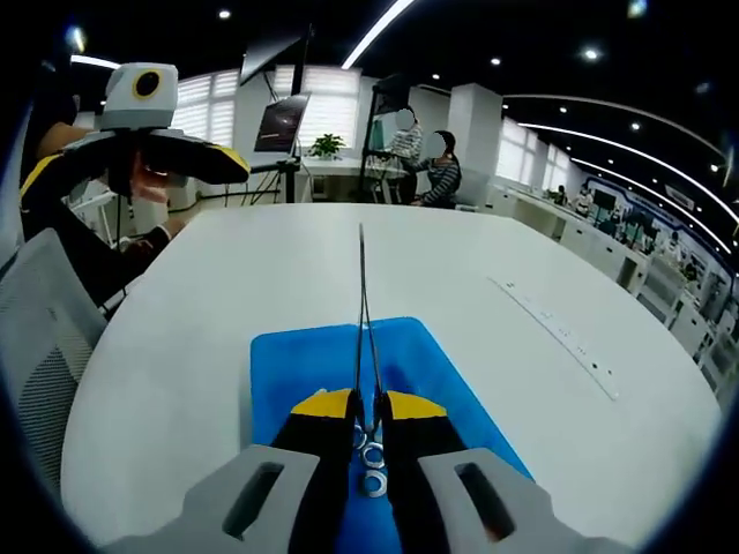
**What is the distance between the camera and point x=230, y=436? A rough figure will do. Write numbers in words.**
Twelve centimetres.

**Work out whether point x=312, y=403 or point x=367, y=484 is the more distant one.**
Point x=367, y=484.

**What depth does the camera see point x=368, y=80 at? A rough figure will do. Write numbers in words.**
Three hundred twenty-seven centimetres.

